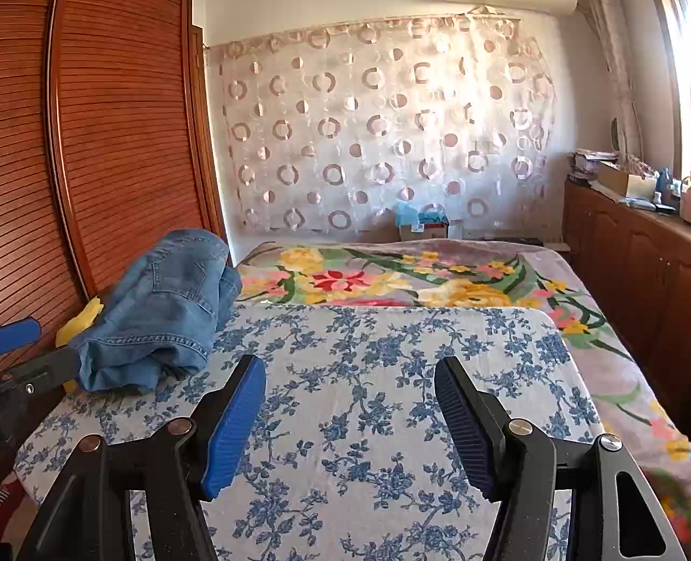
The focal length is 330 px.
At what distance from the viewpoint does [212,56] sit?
1.87 m

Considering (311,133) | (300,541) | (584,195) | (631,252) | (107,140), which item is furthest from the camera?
(311,133)

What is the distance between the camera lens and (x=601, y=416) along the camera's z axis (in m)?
0.52

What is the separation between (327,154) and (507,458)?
7.088 feet

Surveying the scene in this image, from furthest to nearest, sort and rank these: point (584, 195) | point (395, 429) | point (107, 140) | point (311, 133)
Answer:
point (311, 133), point (584, 195), point (107, 140), point (395, 429)

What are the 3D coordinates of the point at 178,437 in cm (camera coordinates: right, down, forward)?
(-4.3, 4.1, 7.5)

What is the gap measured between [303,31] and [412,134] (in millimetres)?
975

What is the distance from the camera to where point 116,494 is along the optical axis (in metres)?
0.06

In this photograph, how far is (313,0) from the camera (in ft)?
5.30

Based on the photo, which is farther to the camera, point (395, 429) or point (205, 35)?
point (205, 35)

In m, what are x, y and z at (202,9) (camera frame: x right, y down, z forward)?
(-1.025, -1.908, 1.672)

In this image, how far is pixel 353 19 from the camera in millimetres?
1637

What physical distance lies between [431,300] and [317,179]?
139.5 cm

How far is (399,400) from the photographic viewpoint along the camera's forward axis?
29.5 cm

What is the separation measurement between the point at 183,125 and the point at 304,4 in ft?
4.28

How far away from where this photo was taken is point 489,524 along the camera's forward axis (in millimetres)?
166

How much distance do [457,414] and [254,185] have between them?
2351 mm

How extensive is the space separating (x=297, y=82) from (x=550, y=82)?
158.3cm

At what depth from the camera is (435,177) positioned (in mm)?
1994

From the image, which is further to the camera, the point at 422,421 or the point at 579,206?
the point at 579,206

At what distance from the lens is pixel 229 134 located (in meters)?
2.10

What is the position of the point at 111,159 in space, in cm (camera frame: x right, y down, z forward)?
(-70.9, -36.2, 80.4)
